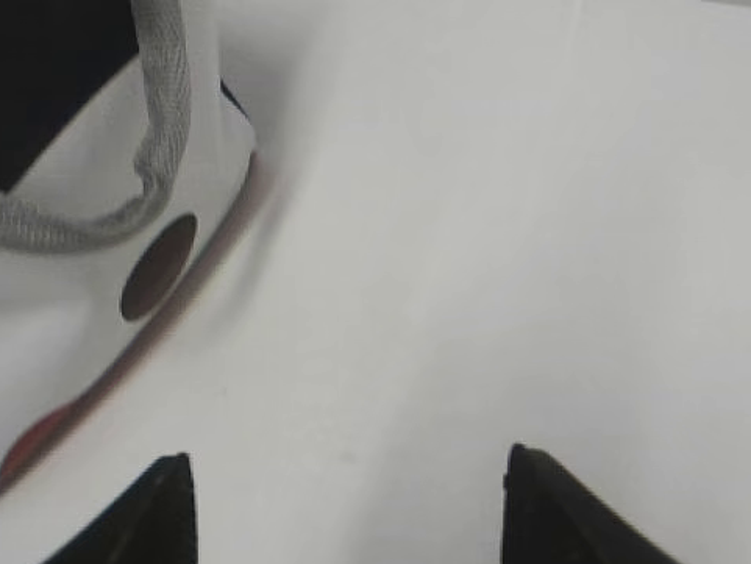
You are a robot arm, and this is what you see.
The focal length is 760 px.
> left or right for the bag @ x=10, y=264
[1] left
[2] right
1
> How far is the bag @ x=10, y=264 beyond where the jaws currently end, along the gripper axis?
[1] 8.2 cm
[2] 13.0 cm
2
